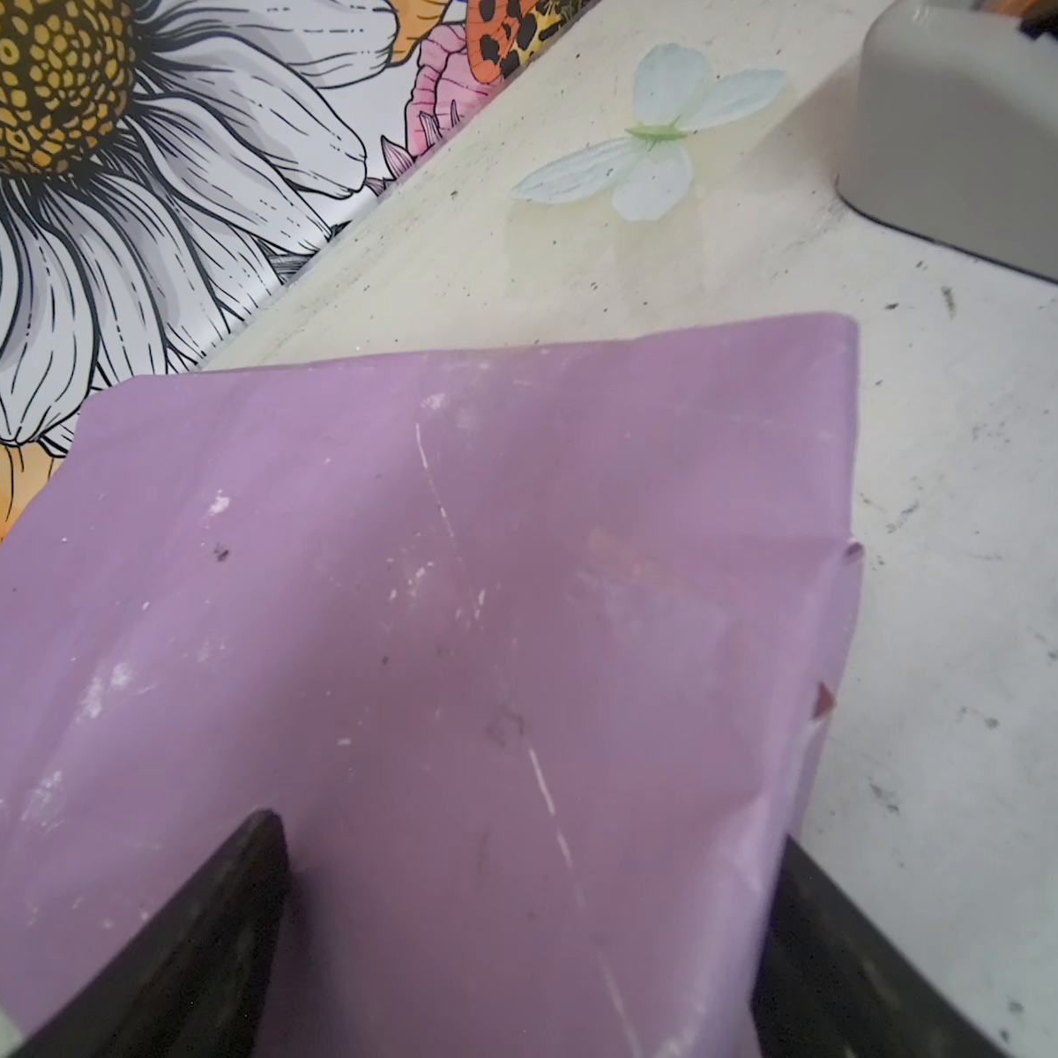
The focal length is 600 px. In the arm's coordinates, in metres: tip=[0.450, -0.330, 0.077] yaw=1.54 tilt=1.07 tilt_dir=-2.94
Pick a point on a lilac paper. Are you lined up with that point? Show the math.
Lilac paper: at (458, 607)
Spot straight below the gripper: (507, 853)
Error right in the picture ~ -0.003 m
Error up in the picture ~ 0.034 m
Picture right, in the arm's axes = (cos(yaw), sin(yaw)) = (cos(1.54), sin(1.54)) = (0.031, 1.000)
Picture up, in the arm's axes = (-sin(yaw), cos(yaw)) = (-1.000, 0.031)
Move = error right * picture right + error up * picture up = -0.003 * (0.031, 1.000) + 0.034 * (-1.000, 0.031) = (-0.034, -0.002) m
Goal = tip + move = (0.450, -0.330) + (-0.034, -0.002) = (0.416, -0.332) m
Length of the move = sqrt((-0.034)**2 + (-0.002)**2) = 0.034 m
Lined up (within 0.02 m)? 0.034 >= 0.02, so no
